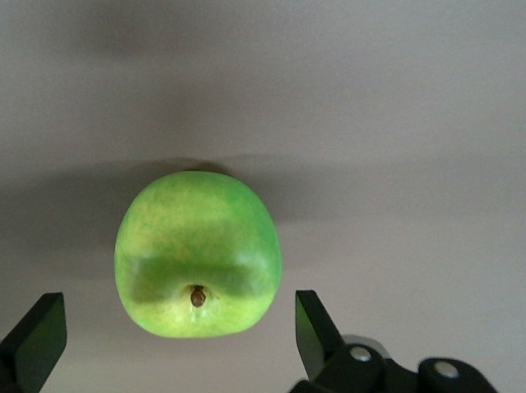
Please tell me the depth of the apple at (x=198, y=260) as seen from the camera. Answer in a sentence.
The apple at (x=198, y=260) lies at roughly 0.167 m from the camera.
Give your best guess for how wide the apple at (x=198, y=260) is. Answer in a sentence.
From the image, the width of the apple at (x=198, y=260) is estimated at 0.078 m.
